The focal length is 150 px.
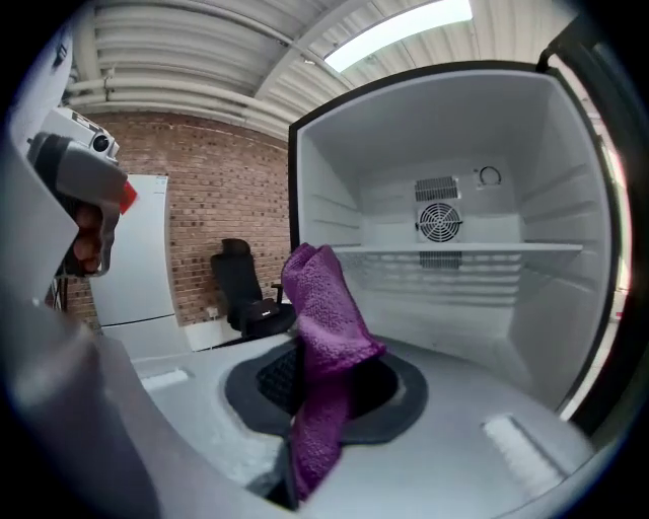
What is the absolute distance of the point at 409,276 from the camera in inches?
12.42

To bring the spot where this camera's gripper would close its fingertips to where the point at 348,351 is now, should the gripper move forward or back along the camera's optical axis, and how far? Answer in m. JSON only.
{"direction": "back", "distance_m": 0.033}

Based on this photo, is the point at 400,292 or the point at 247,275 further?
the point at 247,275

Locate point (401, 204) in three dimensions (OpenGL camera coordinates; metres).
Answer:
(0.155, 0.114, -0.307)

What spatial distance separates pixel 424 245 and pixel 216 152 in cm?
186.8

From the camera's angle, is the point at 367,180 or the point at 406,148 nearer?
the point at 406,148

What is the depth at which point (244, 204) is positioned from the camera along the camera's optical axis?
1.42 metres

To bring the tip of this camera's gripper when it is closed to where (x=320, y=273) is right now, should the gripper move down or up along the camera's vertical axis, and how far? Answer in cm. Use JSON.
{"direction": "up", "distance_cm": 4.3}

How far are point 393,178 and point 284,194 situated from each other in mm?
1711

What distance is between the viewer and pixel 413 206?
0.959 ft

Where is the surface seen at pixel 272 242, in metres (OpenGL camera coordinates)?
(-0.633, 0.156, -1.650)

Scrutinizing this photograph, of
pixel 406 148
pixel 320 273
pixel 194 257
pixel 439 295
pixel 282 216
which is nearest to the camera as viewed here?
pixel 320 273

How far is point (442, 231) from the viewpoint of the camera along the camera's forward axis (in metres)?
0.26

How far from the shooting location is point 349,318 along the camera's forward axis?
7.8 centimetres

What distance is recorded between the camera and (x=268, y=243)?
1619mm

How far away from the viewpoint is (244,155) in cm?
136.6

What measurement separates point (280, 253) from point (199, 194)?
1027 mm

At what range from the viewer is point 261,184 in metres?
1.53

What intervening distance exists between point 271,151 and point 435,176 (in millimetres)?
1967

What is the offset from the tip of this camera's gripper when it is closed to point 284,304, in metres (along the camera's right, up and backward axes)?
(-0.406, -0.388, -1.251)

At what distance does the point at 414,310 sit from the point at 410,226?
18.6 centimetres

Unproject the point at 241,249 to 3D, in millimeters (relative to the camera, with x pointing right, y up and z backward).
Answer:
(-758, 61, -1234)

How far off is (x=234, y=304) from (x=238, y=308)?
5.6 cm

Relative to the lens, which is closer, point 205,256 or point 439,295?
point 439,295

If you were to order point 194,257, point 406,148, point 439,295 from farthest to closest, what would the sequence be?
1. point 194,257
2. point 439,295
3. point 406,148

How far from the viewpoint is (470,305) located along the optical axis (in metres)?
0.24

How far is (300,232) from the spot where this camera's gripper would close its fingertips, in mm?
136
